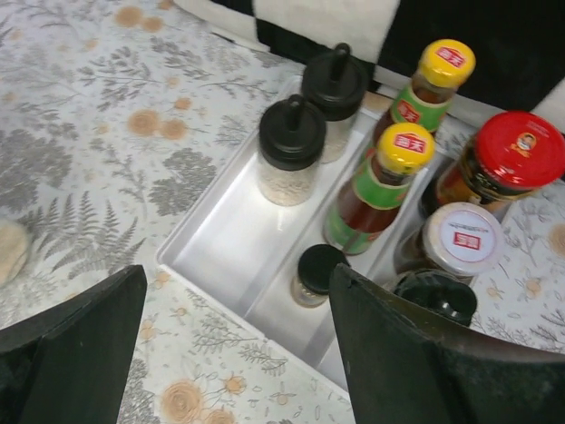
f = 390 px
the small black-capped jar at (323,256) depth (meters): 0.306
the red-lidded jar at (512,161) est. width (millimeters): 61
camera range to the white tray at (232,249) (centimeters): 42.5
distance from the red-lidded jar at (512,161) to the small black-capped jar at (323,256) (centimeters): 16.0
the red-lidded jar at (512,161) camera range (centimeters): 29.4
